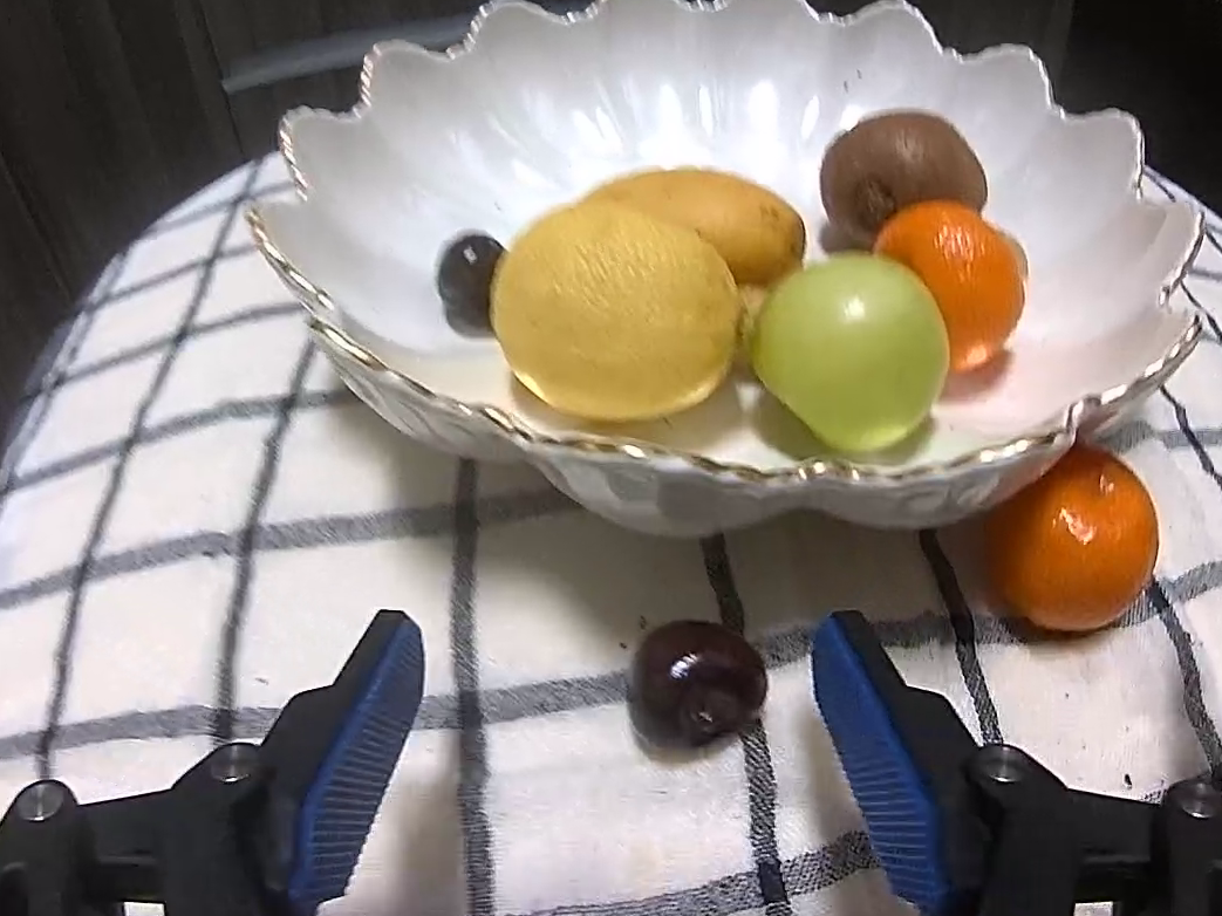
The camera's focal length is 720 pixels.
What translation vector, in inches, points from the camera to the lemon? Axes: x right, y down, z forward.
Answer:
(0.0, -1.1, 6.1)
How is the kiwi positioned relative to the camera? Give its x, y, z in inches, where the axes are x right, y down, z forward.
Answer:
(3.5, -3.3, 7.9)
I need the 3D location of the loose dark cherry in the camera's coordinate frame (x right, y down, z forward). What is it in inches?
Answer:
(0.6, 1.9, 5.1)
